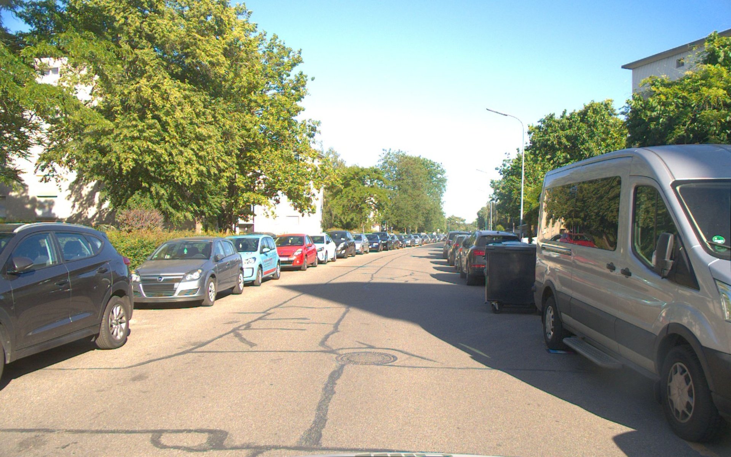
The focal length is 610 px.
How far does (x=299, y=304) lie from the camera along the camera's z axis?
534 inches

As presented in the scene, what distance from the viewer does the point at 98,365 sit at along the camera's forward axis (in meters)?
7.37

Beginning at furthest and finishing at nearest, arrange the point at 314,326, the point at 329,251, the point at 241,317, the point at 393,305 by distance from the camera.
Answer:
the point at 329,251, the point at 393,305, the point at 241,317, the point at 314,326

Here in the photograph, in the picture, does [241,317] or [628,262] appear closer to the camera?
[628,262]

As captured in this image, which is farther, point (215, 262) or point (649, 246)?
point (215, 262)

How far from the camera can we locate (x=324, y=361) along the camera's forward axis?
7.35 meters

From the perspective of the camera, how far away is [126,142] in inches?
1250

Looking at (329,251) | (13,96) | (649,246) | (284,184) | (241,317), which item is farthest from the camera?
(284,184)

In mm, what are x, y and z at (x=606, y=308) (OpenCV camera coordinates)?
(2492, 842, 6515)

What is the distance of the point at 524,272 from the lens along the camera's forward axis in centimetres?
1202

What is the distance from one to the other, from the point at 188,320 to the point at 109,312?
122 inches

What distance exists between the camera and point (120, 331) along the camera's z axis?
8.48 meters

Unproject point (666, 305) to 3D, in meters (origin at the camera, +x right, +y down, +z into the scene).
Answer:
(2.51, 0.66, 5.23)

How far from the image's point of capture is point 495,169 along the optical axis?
6945 centimetres

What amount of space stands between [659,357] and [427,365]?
2741mm

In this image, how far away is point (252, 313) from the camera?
12043 millimetres

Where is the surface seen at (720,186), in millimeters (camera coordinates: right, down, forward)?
(3054, -324, 5385)

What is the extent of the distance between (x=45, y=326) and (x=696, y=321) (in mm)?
6383

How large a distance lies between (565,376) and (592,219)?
5.54 feet

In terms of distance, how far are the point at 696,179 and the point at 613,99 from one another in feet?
83.9

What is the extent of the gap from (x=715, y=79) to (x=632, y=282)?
9415 mm

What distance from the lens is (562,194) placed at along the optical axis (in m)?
8.30
